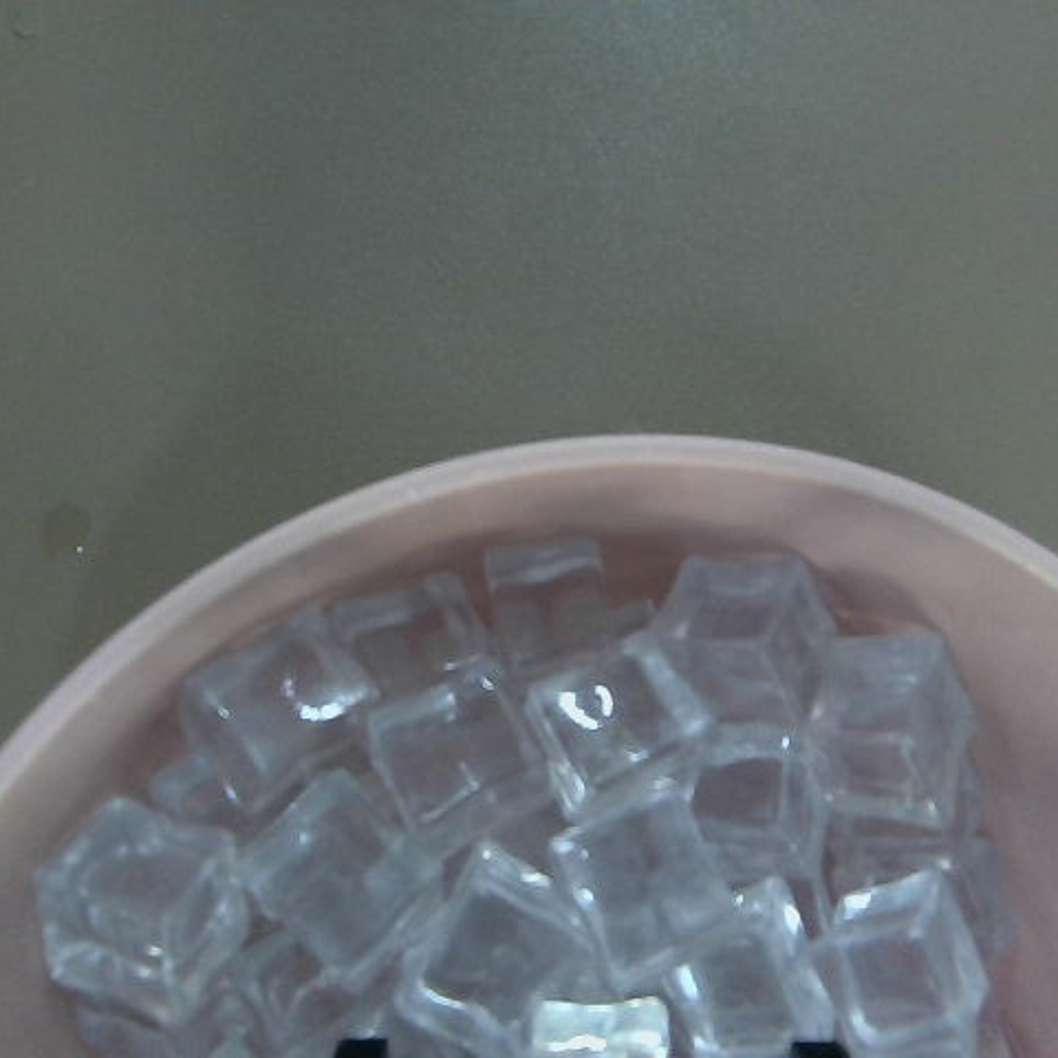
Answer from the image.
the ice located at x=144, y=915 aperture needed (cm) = 3.2
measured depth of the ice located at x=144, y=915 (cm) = 15.4
